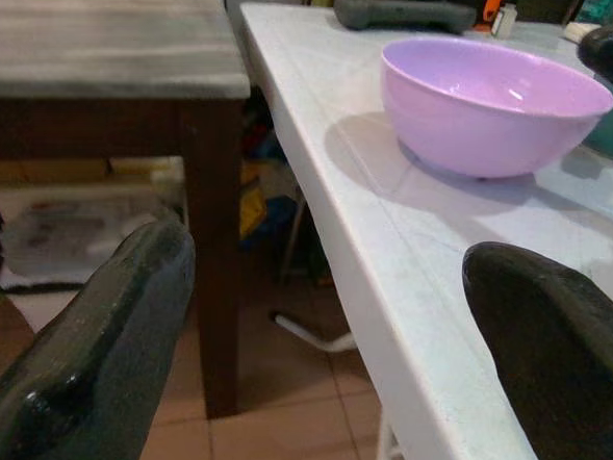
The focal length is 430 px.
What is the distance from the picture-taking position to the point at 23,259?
78.0 centimetres

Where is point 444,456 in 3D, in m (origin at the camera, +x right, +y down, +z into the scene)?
(0.048, 0.079, 0.149)

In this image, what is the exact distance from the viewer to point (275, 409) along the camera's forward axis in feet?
2.822

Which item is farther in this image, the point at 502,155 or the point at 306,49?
the point at 306,49

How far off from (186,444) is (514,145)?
803 millimetres

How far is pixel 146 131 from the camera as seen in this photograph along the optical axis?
395mm

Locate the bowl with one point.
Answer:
[486,105]

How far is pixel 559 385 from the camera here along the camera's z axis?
0.228ft

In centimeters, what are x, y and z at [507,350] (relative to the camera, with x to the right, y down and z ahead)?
(4.0, 2.4, 8.5)

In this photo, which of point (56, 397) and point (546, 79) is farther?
point (546, 79)

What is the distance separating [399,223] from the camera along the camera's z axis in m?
0.243

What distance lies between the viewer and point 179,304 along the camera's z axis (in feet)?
0.303

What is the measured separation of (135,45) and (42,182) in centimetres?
62.3

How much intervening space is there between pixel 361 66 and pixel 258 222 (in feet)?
1.471

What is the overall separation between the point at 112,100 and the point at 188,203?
0.144m

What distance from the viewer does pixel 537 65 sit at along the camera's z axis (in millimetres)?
308

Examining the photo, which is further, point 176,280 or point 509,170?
point 509,170

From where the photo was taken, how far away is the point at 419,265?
0.216m
